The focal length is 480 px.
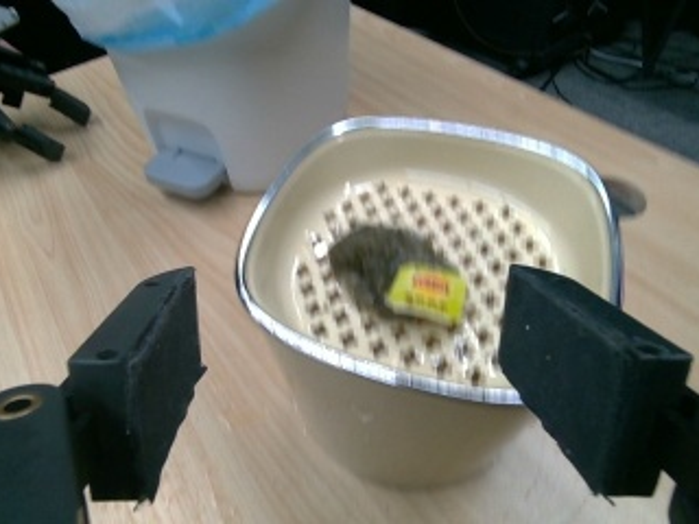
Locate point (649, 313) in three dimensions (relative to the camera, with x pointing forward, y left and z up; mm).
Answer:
(325, -194, -34)

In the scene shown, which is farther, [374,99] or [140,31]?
[374,99]

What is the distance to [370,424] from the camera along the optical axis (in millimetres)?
191

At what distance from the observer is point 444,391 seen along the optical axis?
151mm

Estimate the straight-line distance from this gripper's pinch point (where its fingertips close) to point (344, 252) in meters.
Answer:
0.109

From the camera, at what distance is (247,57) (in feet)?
1.015

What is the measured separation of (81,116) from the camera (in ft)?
1.559

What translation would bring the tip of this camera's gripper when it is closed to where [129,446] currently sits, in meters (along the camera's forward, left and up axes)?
(-0.048, 0.030, -0.020)

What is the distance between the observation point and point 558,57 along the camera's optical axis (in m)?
1.761

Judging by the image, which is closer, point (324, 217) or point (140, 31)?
point (324, 217)

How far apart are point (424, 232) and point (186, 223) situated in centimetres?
22.9

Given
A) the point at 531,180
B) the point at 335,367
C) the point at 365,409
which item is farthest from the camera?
the point at 531,180

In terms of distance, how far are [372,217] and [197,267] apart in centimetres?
17.4

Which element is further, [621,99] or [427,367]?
[621,99]

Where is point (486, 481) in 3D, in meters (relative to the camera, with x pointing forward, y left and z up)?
(0.256, -0.071, -0.116)

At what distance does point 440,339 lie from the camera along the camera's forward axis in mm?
192

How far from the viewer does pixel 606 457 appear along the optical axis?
0.072 meters

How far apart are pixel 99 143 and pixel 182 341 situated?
0.460 metres

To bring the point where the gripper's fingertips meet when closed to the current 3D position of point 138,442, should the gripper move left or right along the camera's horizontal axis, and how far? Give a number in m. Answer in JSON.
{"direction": "left", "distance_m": 0.029}

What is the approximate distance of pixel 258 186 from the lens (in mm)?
398

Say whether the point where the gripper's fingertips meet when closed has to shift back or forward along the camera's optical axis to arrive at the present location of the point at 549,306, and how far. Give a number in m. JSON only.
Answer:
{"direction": "back", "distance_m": 0.027}

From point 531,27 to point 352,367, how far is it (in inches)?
71.93

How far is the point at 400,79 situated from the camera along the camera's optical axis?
0.520 metres

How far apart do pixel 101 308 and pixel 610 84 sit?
1.899m

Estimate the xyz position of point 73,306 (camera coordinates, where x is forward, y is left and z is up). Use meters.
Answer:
(0.331, 0.202, -0.033)

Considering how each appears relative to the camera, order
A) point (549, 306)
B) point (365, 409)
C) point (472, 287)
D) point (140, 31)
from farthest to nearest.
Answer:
point (140, 31), point (472, 287), point (365, 409), point (549, 306)

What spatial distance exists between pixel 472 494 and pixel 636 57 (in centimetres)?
206.8
